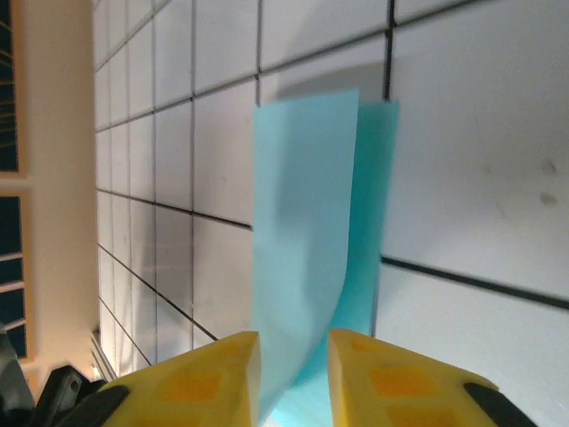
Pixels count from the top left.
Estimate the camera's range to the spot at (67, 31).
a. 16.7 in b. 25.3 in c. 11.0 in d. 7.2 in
b
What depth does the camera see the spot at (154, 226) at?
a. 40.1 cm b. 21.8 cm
a
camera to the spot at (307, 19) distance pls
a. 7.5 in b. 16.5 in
a
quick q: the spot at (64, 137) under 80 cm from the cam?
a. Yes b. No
a
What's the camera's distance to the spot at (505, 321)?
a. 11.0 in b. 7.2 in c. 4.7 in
c
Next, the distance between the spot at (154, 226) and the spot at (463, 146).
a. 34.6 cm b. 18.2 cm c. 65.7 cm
a
